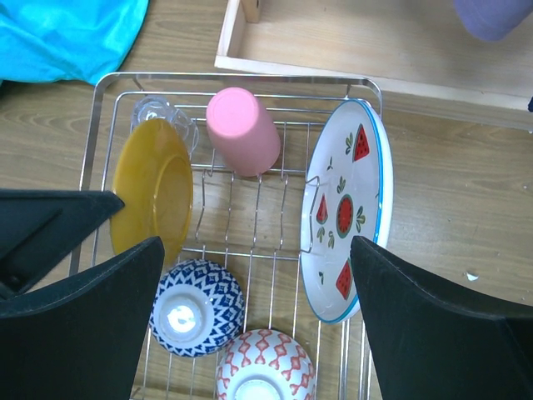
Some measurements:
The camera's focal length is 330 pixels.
Input: Tell me how far the end effector's fingertips are from the big white plate at <348, 172>. Give it in centimeters. Answer in a sentence.
Output: I estimate 18.7 centimetres.
Input: Tell me how far the end effector's fingertips are from the matte pink cup. Give it in centimeters. Answer in a sentence.
Output: I estimate 18.3 centimetres.
Input: Tell me how far the end effector's fingertips are from the dish rack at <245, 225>. Give it in centimeters. Answer in a sentence.
Output: I estimate 28.7 centimetres.
Input: Tell me how far the end effector's fingertips are from the pink-patterned bowl at <263, 366>. Give it in centimeters. Answer in a sentence.
Output: I estimate 24.6 centimetres.
Input: Tell me how far the end effector's fingertips are from the yellow plate at <152, 182>. Give it in centimeters. Answer in a sentence.
Output: I estimate 14.2 centimetres.
